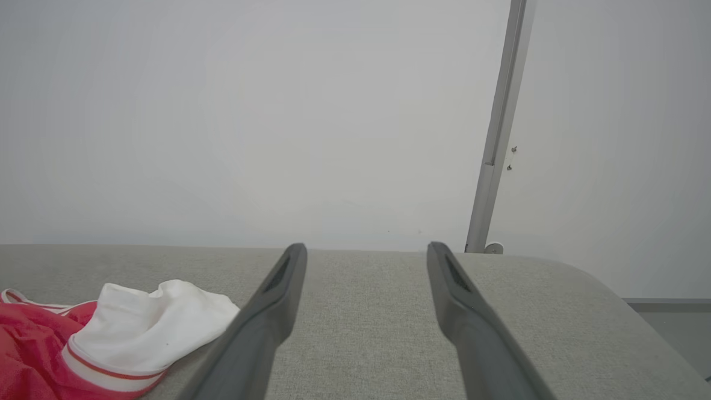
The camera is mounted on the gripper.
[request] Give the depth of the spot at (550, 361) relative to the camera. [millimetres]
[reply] around 279 millimetres
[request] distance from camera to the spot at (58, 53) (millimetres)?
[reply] around 493 millimetres
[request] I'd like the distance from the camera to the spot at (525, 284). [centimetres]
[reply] around 40.0 centimetres
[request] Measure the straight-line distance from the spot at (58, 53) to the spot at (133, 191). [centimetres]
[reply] around 26.4 centimetres
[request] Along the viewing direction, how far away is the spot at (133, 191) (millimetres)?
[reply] around 593 millimetres
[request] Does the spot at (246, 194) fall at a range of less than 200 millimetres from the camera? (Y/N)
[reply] N
